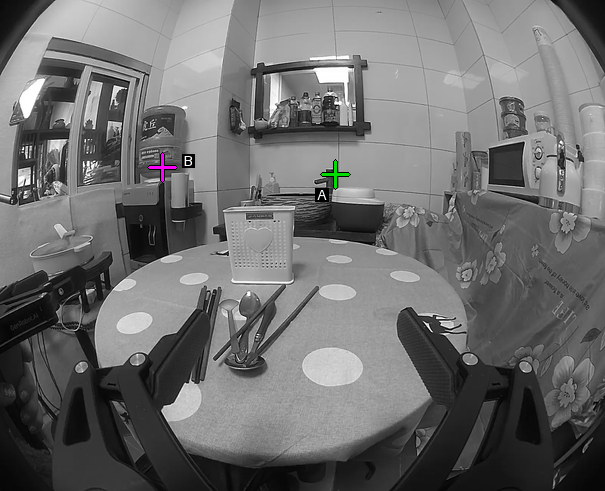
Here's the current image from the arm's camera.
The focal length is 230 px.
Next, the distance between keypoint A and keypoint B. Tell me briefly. Somewhere around 99.4 centimeters.
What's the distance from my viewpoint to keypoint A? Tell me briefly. Estimated at 138.5 centimeters.
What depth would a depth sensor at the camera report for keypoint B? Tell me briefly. Roughly 96.9 centimeters from the viewpoint.
